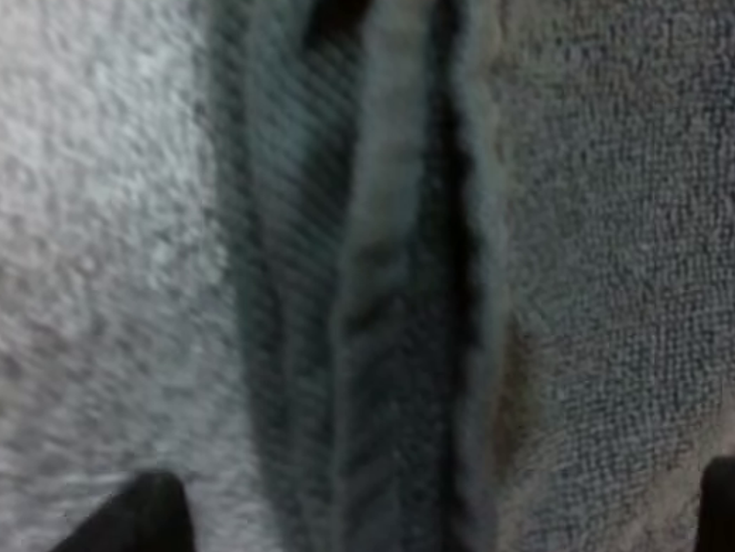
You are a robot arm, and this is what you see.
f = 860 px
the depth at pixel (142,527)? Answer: 0.076m
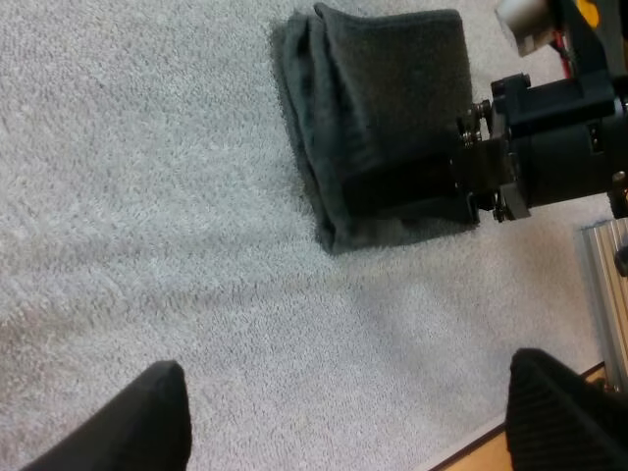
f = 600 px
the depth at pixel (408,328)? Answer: 0.385m
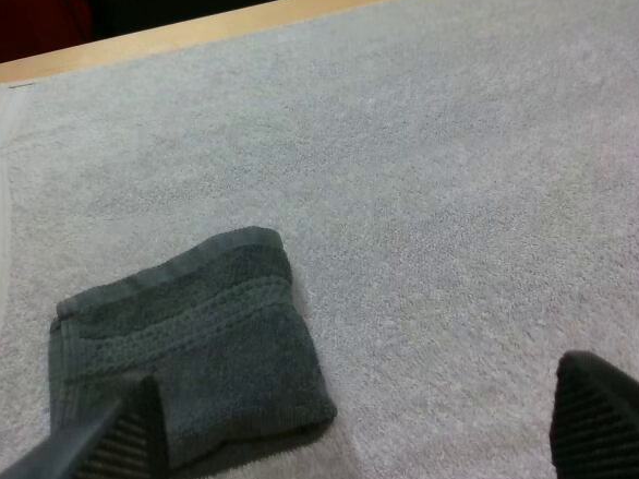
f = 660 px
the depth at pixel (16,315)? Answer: 0.426m
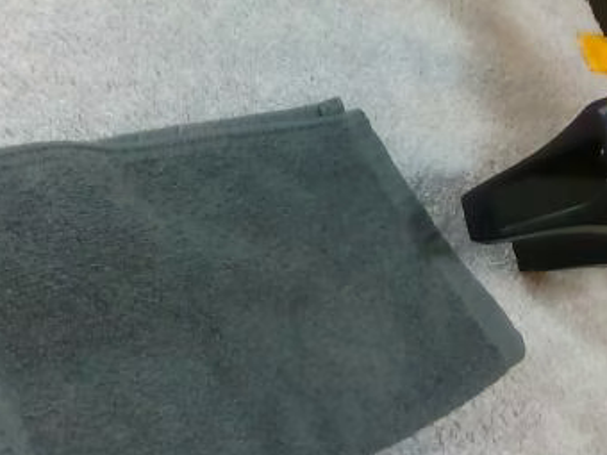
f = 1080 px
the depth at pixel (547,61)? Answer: 0.624m
